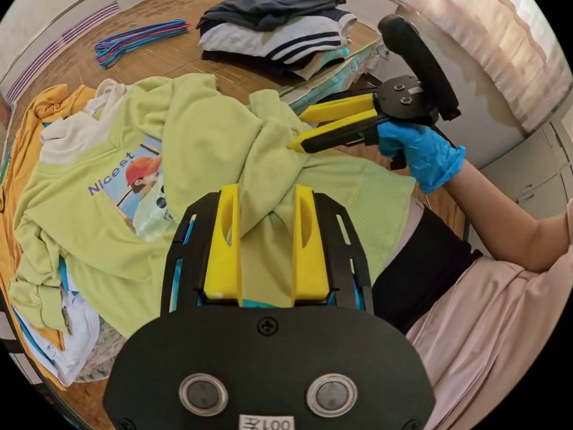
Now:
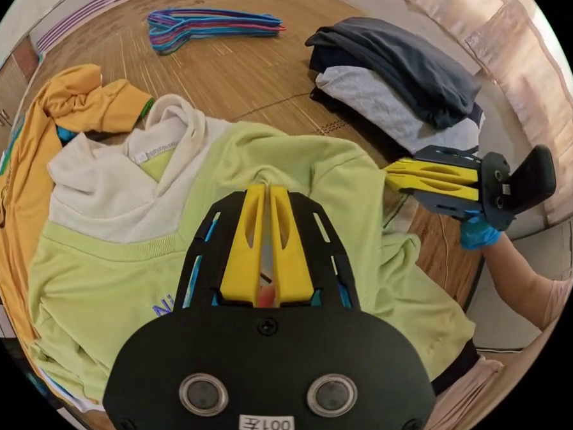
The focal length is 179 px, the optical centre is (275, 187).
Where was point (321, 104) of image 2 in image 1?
[209, 60]
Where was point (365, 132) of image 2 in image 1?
[243, 66]
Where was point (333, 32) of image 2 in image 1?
[208, 12]
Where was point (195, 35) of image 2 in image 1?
[128, 49]
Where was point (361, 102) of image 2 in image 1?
[223, 44]
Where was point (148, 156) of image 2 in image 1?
[95, 110]
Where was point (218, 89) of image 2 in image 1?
[140, 74]
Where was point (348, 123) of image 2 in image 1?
[229, 64]
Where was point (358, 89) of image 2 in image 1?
[220, 37]
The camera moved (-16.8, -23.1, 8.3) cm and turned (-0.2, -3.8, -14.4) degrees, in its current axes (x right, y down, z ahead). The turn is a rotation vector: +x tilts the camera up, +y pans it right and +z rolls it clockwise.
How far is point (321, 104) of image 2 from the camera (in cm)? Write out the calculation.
Match in image 1: (209, 60)
Lens distortion: too large to triangulate
Estimated depth ≈ 36.0 cm
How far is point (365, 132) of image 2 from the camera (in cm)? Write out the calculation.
Match in image 1: (243, 66)
Lens distortion: too large to triangulate
Estimated depth ≈ 35.1 cm
